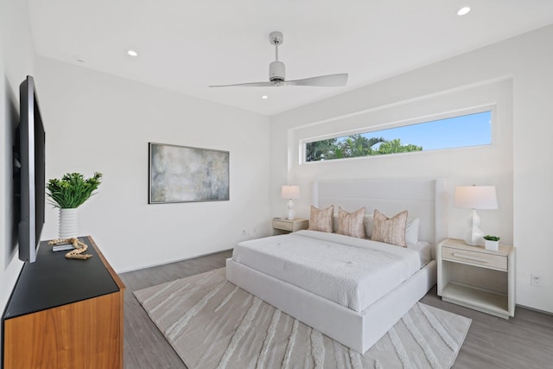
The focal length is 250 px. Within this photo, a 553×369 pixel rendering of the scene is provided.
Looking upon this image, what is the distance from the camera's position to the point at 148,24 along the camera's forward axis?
248 cm

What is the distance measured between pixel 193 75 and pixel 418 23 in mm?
2798

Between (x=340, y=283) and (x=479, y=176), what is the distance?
2.30m

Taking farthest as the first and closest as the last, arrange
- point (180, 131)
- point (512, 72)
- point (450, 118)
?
1. point (180, 131)
2. point (450, 118)
3. point (512, 72)

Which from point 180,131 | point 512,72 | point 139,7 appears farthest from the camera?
point 180,131

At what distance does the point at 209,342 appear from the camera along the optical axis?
2.09 metres

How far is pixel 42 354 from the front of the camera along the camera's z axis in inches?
41.5

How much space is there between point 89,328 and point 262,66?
311 cm

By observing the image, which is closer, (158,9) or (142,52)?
(158,9)

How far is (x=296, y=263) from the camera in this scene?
8.28 feet

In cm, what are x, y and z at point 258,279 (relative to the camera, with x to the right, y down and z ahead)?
(-20, 107, 283)

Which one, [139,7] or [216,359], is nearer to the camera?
[216,359]

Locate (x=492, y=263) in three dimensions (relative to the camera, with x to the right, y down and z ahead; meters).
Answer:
(2.18, 0.79, 2.55)

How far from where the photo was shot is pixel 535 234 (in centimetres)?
257

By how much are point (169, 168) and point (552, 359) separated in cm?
469

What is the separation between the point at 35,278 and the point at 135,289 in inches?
77.5

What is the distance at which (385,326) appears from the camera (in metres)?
2.18

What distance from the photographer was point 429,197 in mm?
3367

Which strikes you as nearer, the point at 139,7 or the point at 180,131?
the point at 139,7

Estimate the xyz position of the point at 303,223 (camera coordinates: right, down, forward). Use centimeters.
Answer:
(53, 76, 494)

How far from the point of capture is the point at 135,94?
3.82 metres

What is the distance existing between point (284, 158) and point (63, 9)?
12.8 feet

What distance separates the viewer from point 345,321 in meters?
2.01
